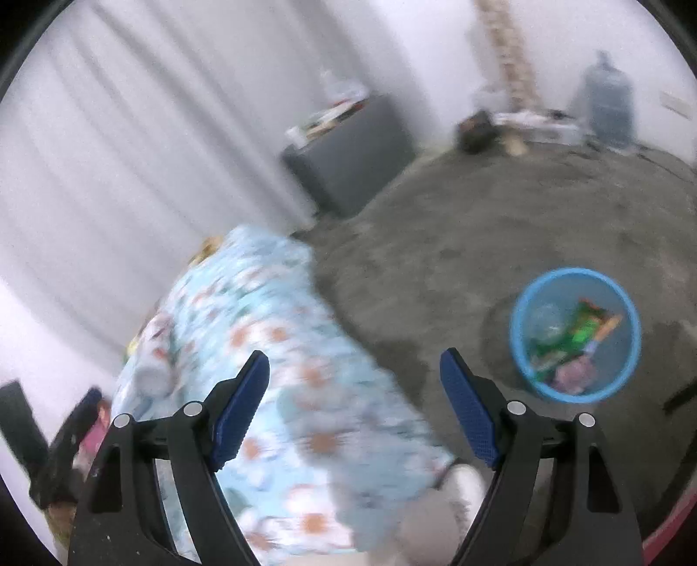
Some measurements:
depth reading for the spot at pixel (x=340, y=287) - 98.5cm
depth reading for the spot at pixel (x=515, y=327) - 37.8cm
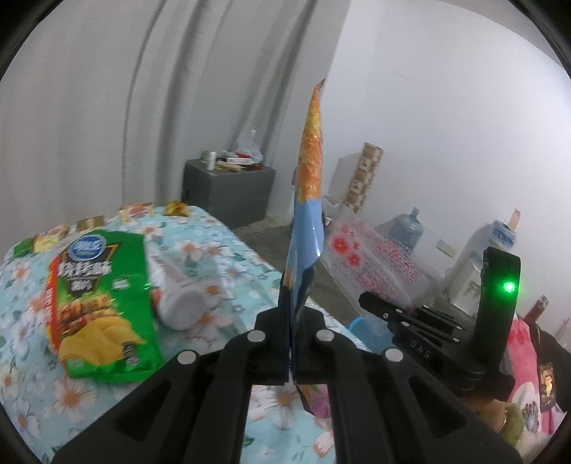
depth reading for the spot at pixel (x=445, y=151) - 126.8cm
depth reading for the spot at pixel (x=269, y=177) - 144.8cm
